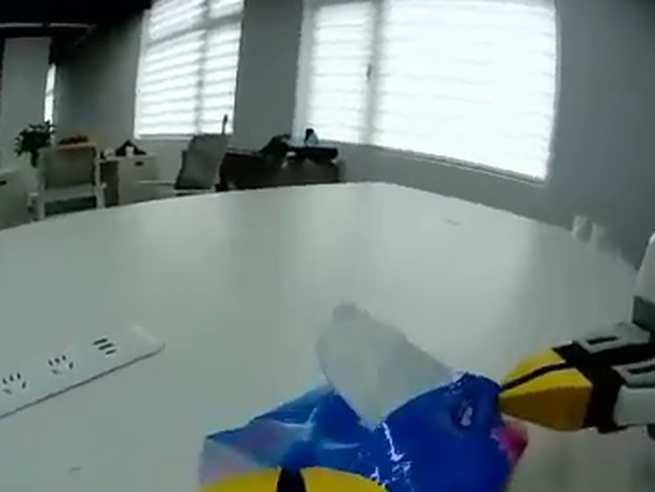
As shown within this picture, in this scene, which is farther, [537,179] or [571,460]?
[537,179]

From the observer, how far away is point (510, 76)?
1.886m

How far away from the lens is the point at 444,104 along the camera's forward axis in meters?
2.191

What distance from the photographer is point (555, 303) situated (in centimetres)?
49.5

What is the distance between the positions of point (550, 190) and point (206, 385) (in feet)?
6.835

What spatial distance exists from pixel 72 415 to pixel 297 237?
506 mm

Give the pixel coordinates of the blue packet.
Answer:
[432,455]

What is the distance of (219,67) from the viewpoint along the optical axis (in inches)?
137.24

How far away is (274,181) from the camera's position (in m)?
2.476

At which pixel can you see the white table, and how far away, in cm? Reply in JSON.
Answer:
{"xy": [92, 287], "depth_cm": 37.7}

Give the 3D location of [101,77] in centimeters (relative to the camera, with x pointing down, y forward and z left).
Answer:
(-262.1, 452.1, 326.9)

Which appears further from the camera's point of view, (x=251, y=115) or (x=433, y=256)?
(x=251, y=115)

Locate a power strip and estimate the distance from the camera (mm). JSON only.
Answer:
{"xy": [0, 396], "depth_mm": 181}

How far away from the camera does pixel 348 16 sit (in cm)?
251.6

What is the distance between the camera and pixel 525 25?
5.746 ft

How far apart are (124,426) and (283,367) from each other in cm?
13.1

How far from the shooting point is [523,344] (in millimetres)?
361

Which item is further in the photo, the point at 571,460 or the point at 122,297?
the point at 122,297

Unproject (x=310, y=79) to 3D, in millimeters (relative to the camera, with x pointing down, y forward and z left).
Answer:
(-1330, 2820, 116)

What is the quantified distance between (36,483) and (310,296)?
33.2 cm
